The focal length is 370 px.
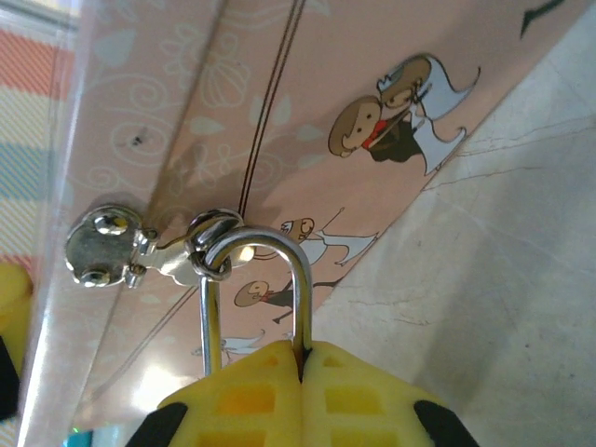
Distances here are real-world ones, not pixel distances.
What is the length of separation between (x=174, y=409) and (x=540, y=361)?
0.241 feet

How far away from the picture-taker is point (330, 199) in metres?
0.09

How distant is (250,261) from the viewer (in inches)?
3.92

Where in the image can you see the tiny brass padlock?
(256,247)

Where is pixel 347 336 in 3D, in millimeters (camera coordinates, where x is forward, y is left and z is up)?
(121, -18, -37)

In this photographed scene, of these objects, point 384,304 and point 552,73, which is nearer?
point 552,73

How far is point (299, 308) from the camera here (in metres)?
0.09

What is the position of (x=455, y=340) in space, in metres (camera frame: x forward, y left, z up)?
(0.091, -0.041, -0.029)

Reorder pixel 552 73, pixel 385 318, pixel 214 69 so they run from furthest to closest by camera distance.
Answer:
pixel 385 318 > pixel 552 73 > pixel 214 69

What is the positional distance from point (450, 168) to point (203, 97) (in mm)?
67

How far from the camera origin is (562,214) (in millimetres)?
75

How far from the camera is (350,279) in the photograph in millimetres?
122

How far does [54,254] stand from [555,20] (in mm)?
110

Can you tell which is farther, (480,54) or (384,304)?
(384,304)

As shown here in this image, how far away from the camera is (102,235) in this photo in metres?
0.07

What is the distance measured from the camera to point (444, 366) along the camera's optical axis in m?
0.09

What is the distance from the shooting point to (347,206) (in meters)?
0.10

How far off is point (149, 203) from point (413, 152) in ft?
0.20
